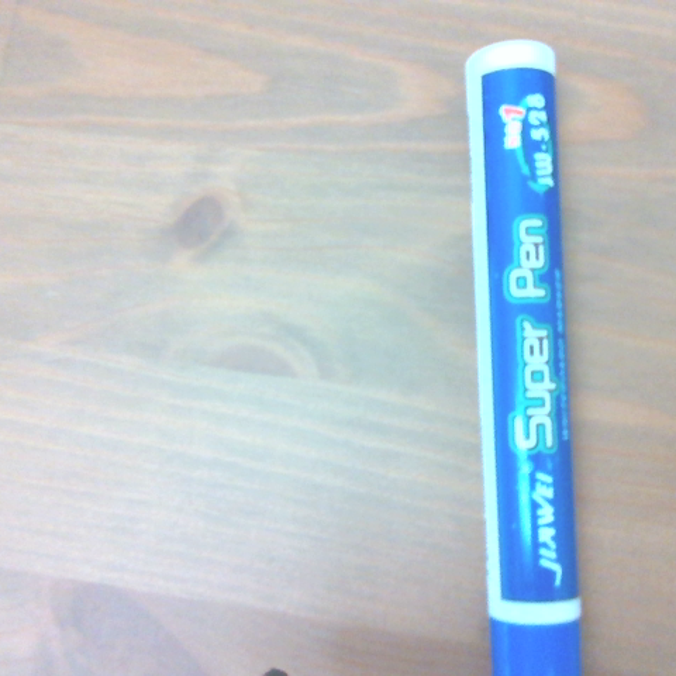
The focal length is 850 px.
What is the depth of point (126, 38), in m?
0.188
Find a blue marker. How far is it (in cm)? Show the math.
Location: (520, 320)
Endpoints: (477, 361), (564, 357)
Size in pixels = sqrt((564 - 477)^2 + (361 - 357)^2) = 87 px
Real size: about 1.6 cm
Depth = focal length * real size / size in pixels = 850 * 1.6 / 87 = 15.6 cm
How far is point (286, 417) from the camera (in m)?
0.174
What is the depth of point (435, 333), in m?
0.174
